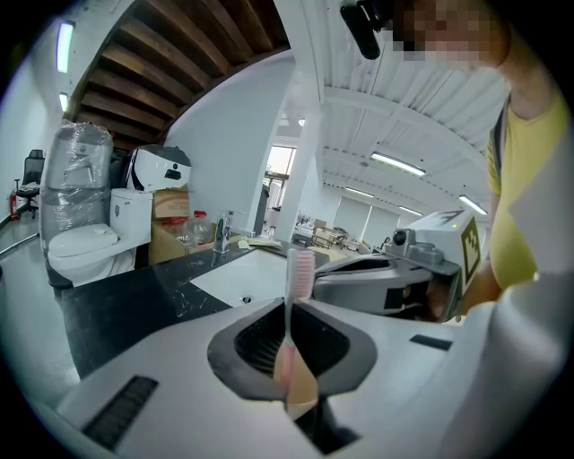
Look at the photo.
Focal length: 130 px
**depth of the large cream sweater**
No large cream sweater visible.

